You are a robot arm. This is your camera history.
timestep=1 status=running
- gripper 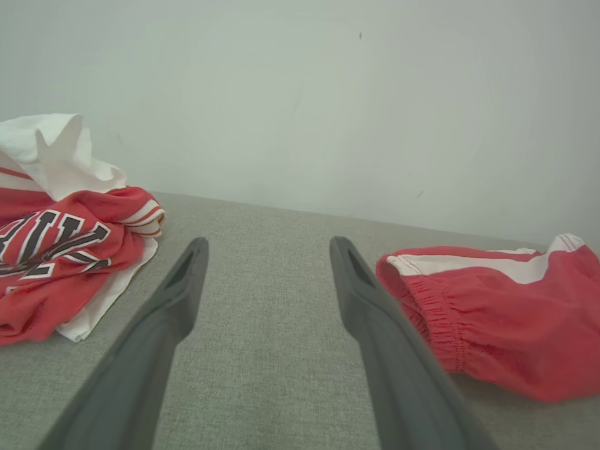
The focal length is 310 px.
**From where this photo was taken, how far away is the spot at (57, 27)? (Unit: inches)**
18.1 inches

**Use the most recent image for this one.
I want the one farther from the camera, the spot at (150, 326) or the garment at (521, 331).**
the garment at (521, 331)

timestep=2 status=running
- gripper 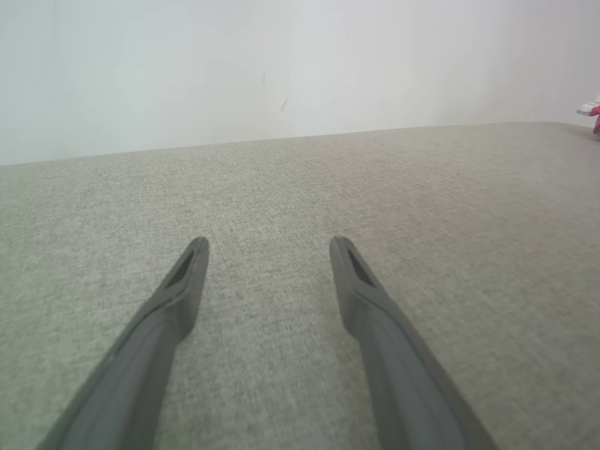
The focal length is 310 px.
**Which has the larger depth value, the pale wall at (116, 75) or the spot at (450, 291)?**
the pale wall at (116, 75)

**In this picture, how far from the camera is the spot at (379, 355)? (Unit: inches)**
2.8 inches

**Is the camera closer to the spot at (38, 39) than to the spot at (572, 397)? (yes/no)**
no

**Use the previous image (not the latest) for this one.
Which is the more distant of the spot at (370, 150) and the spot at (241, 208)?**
the spot at (370, 150)

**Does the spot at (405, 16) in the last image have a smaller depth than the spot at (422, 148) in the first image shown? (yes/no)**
yes

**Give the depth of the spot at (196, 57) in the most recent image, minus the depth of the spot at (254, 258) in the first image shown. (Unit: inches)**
3.0 inches

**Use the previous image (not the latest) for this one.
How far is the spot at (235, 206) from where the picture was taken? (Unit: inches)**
16.5 inches

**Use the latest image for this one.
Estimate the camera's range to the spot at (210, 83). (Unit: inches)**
15.8 inches

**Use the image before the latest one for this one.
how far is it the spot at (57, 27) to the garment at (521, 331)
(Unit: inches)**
28.6 inches

